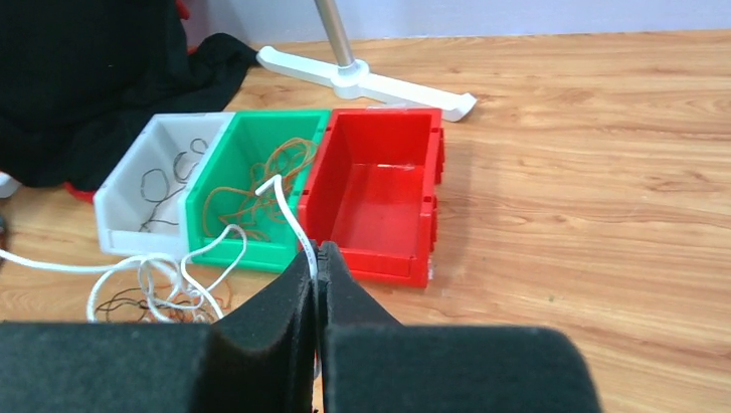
What's the depth of the spot at pixel x=500, y=7 in this frame? (Unit: m)
=> 0.62
Using depth, how far is the spot at pixel x=257, y=179 from the spot at pixel x=67, y=53? (Unit: m)
=> 0.32
What's the distance to the spot at pixel x=128, y=101 from the camera position? (Unit: m)
=> 0.66
Can you tell if the spot at pixel x=257, y=179 is more than 0.4 m away from the camera?
=> yes
Say the depth of the spot at pixel x=478, y=211. (Unit: m)
=> 0.45
camera to the spot at pixel x=643, y=230 distance pls
(Unit: m)
=> 0.41
